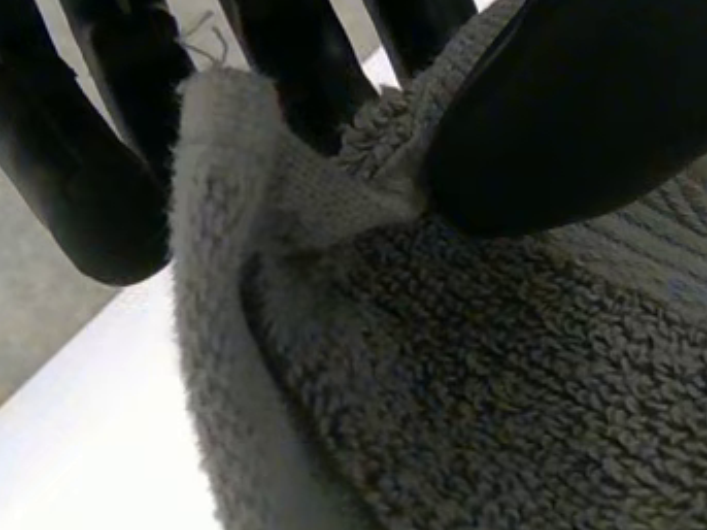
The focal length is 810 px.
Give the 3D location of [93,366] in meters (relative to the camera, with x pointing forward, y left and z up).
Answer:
(0.499, 0.161, -0.063)

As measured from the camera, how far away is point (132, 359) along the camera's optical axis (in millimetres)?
460

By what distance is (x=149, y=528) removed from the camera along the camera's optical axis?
1.042 feet

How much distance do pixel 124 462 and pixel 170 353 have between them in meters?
0.07

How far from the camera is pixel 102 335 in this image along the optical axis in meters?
0.53

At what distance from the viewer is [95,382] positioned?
0.48 m

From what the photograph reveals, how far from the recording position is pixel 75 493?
389 mm

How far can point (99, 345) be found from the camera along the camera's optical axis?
51.9 centimetres

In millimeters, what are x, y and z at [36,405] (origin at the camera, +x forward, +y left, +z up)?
(522, 207, -91)

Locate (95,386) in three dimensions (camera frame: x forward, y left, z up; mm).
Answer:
(472, 151, -72)

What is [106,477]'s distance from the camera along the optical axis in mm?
377

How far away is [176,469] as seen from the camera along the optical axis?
336mm

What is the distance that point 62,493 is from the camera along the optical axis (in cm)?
39.9
